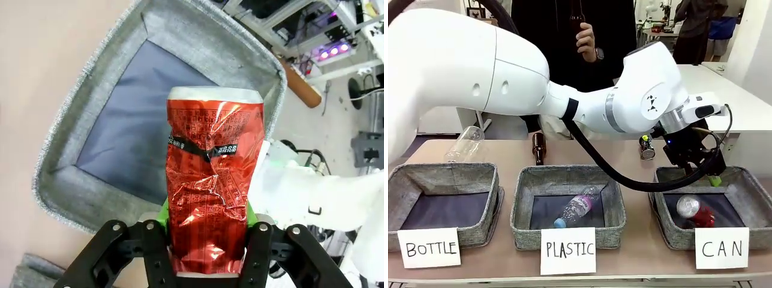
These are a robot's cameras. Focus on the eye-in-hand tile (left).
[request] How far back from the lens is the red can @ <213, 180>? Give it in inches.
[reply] Somewhere near 4 inches.
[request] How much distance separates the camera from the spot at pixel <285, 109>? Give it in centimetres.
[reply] It's 150 centimetres away.
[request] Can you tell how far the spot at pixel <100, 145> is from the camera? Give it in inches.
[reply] The depth is 11 inches.
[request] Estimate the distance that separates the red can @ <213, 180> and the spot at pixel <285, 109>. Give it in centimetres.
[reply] They're about 159 centimetres apart.
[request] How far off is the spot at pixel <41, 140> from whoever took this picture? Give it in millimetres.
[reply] Somewhere near 251 millimetres.
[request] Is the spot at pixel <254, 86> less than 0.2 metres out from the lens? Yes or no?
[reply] no
